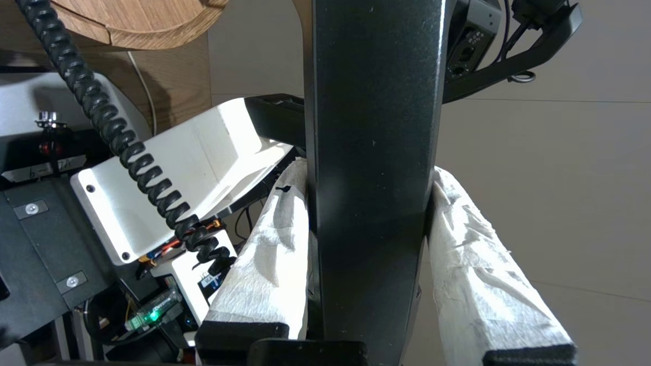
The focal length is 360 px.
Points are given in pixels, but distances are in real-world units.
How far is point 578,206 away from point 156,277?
0.988 m

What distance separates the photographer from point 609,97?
83.6 centimetres

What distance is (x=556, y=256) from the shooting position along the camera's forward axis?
3.171ft

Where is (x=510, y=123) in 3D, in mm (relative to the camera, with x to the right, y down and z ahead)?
(489, -158, 938)

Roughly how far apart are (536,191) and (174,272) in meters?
0.903

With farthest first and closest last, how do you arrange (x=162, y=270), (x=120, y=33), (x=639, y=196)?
(x=639, y=196) > (x=162, y=270) > (x=120, y=33)

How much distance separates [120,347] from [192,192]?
323 mm

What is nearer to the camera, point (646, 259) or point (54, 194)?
point (54, 194)

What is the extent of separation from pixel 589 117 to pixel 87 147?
1.106m

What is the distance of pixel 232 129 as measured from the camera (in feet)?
1.219

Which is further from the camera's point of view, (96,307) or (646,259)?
(646,259)

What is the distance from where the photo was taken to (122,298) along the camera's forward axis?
52.2cm

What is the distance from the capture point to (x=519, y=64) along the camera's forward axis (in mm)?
283

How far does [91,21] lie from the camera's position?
31.8cm

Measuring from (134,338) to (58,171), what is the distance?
331 mm

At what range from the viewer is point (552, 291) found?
0.992 meters

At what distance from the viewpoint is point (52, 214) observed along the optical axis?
40.9 cm

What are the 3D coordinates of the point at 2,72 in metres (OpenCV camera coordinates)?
(-0.480, -0.165, 0.545)

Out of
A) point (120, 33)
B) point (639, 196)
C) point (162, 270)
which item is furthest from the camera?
point (639, 196)

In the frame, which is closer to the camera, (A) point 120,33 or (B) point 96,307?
(A) point 120,33

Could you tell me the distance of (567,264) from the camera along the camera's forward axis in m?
0.959

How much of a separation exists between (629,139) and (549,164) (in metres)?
0.173

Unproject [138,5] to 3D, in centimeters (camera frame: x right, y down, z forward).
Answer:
(-18.4, -17.6, 36.1)
